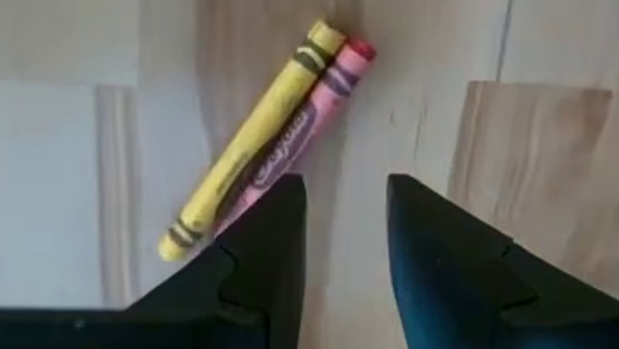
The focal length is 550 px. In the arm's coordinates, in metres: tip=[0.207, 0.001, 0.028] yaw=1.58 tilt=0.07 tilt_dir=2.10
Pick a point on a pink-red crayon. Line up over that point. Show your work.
Pink-red crayon: pixel (332, 94)
Going straight down, the gripper lands at: (329, 130)
Offset right in the picture: about 0.000 m
Offset up in the picture: about 0.011 m
Picture right, in the arm's axes = (cos(yaw), sin(yaw)) = (cos(1.58), sin(1.58)) = (-0.009, 1.000)
Picture up, in the arm's axes = (-sin(yaw), cos(yaw)) = (-1.000, -0.009)
Move = offset right * picture right + offset up * picture up = 0.000 * (-0.009, 1.000) + 0.011 * (-1.000, -0.009) = (-0.011, 0.000) m
Target = tip + move = (0.207, 0.001) + (-0.011, 0.000) = (0.196, 0.001) m
Length of the move = sqrt((-0.011)^2 + 0.000^2) = 0.011 m
Lined up already (within 0.02 m)? 0.011 < 0.02, so yes
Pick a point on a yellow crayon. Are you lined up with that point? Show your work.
Yellow crayon: pixel (252, 142)
Going straight down, the gripper lands at: (329, 130)
Offset right in the picture: about -0.021 m
Offset up in the picture: about -0.002 m
Picture right, in the arm's axes = (cos(yaw), sin(yaw)) = (cos(1.58), sin(1.58)) = (-0.009, 1.000)
Picture up, in the arm's axes = (-sin(yaw), cos(yaw)) = (-1.000, -0.009)
Move = offset right * picture right + offset up * picture up = -0.021 * (-0.009, 1.000) + (-0.002) * (-1.000, -0.009) = (0.002, -0.021) m
Target = tip + move = (0.207, 0.001) + (0.002, -0.021) = (0.209, -0.020) m
Length of the move = sqrt(0.002^2 + (-0.021)^2) = 0.021 m
Lined up (within 0.02 m)? 0.021 >= 0.02, so no
